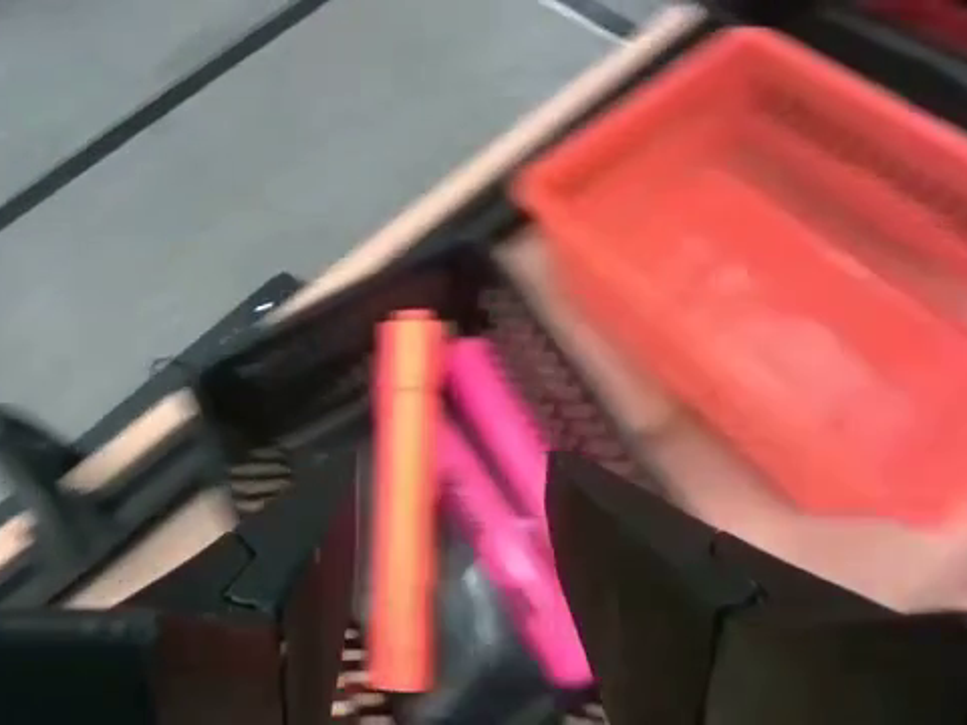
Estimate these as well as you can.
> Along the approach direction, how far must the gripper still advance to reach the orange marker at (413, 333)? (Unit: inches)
4.4 inches
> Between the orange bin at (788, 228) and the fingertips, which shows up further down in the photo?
the fingertips
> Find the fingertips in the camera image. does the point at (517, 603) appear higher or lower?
lower
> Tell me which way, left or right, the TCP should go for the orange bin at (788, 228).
right
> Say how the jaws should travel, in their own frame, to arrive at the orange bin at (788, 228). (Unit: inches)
right by 5.6 inches; up by 0.8 inches; forward by 6.4 inches
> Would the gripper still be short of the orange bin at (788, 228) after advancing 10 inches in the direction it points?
no
